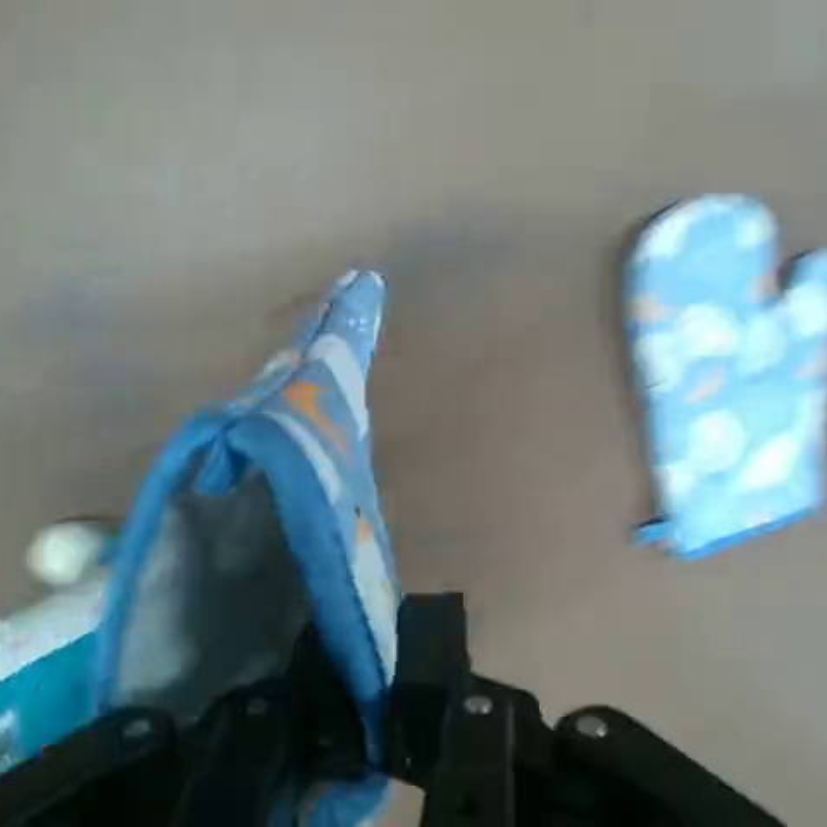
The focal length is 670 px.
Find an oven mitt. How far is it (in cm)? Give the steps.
Position in the image: (733, 352)
Edge pixels: (705, 553), (749, 199)
Span in the image = √((749 - 705)² + (553 - 199)²) = 357 px
Actual span ≈ 25.8 cm
Distance = focal length × actual span / span in the image = 670 × 25.8 / 357 = 48.4 cm
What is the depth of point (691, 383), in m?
0.465
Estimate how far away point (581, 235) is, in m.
0.433
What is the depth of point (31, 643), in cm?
27.3
